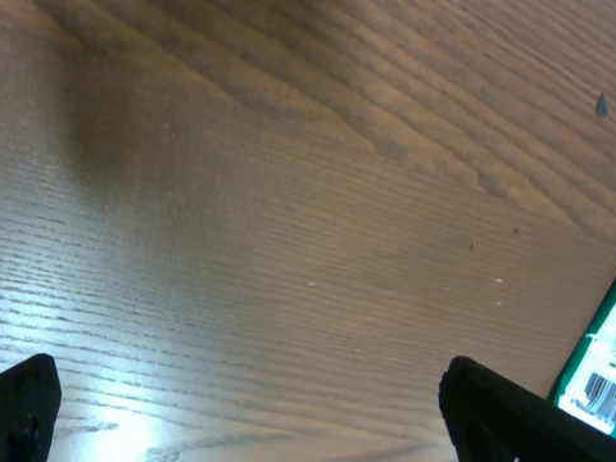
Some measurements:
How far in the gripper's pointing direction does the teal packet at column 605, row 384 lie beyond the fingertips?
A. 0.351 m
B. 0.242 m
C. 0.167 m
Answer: C. 0.167 m
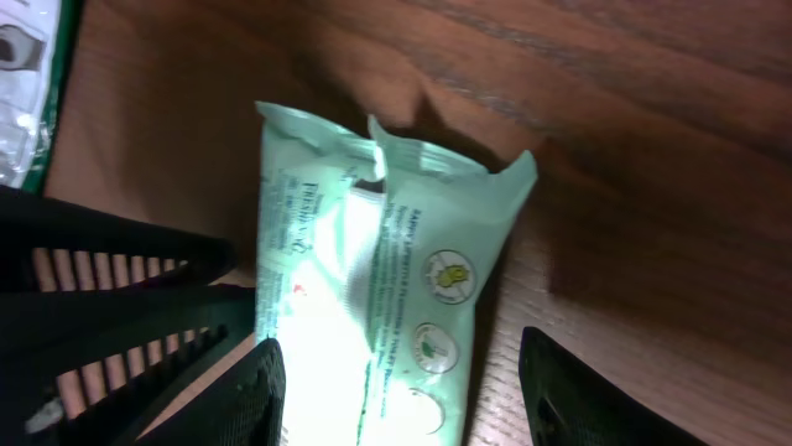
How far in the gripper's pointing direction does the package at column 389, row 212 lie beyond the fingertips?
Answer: 0.025 m
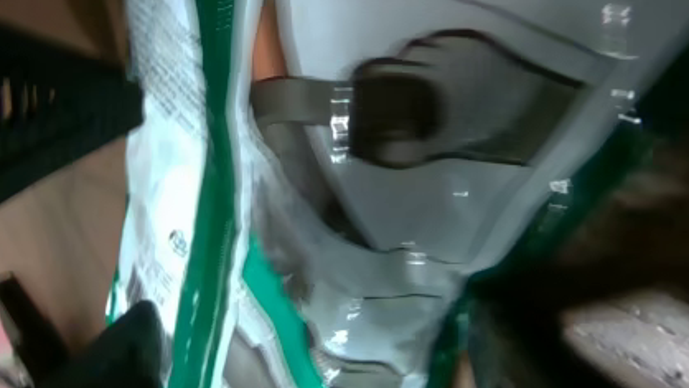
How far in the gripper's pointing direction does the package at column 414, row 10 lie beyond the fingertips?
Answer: 0.015 m
